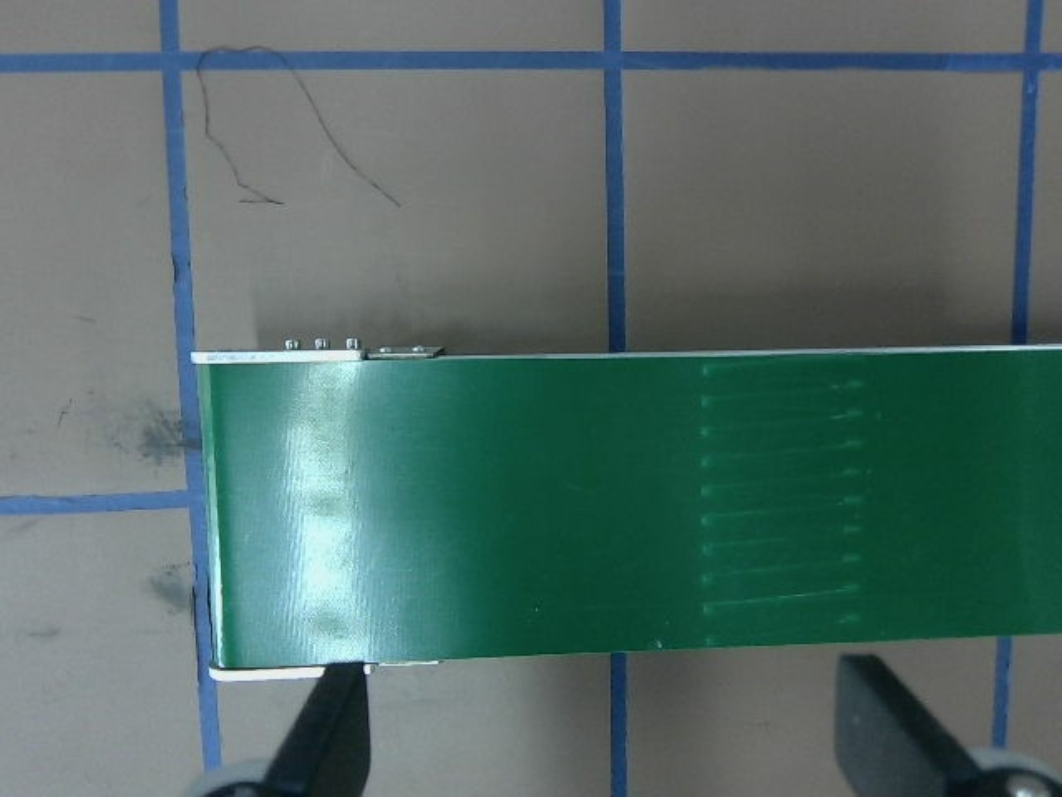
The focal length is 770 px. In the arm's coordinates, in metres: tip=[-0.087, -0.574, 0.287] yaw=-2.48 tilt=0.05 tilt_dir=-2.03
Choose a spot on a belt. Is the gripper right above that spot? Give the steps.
Belt: at (581, 498)
Going straight down, the gripper lands at: (539, 481)
Gap right in the image ≈ 0.021 m
Gap up in the image ≈ -0.009 m
Image right, in the arm's axes = (cos(yaw), sin(yaw)) = (cos(-2.48), sin(-2.48)) = (-0.789, -0.614)
Image up, in the arm's axes = (-sin(yaw), cos(yaw)) = (0.614, -0.789)
Move = gap right × image right + gap up × image up = 0.021 × (-0.789, -0.614) + (-0.009) × (0.614, -0.789) = (-0.022, -0.006) m
Goal = tip + move = (-0.087, -0.574) + (-0.022, -0.006) = (-0.109, -0.580) m
Length of the move = √((-0.022)² + (-0.006)²) = 0.023 m
Lined up (within 0.02 m)? 0.023 ≥ 0.02, so no
